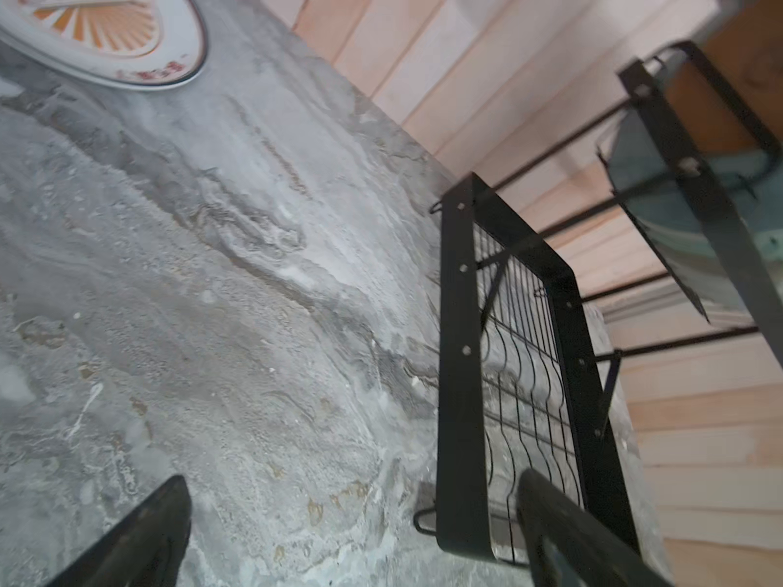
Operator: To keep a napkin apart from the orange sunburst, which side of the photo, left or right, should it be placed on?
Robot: Right.
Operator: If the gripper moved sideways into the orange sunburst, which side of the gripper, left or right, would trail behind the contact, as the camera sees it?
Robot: Right.
